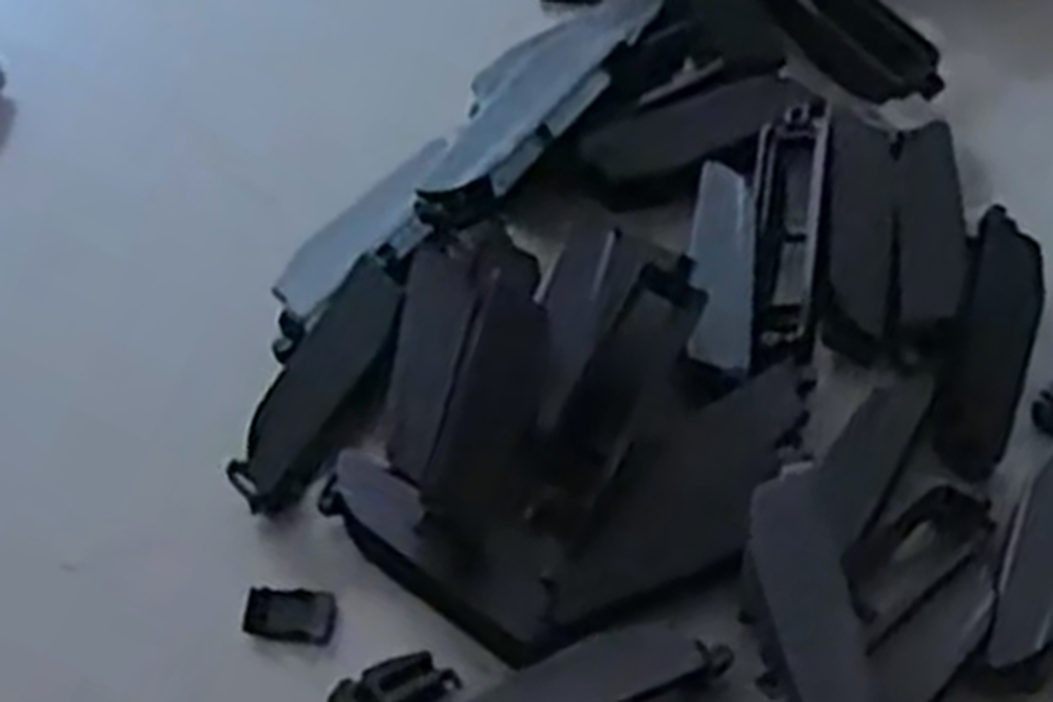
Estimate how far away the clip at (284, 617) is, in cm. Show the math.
Opposite edges: (241, 614), (338, 620)
Actual size ≈ 2.3 cm
Size in pixels = √((338 - 241)² + (620 - 614)²) = 97 px
Focal length ≈ 1580 px
Distance = focal length · actual size / size in pixels = 1580 · 2.3 / 97 = 37.5 cm
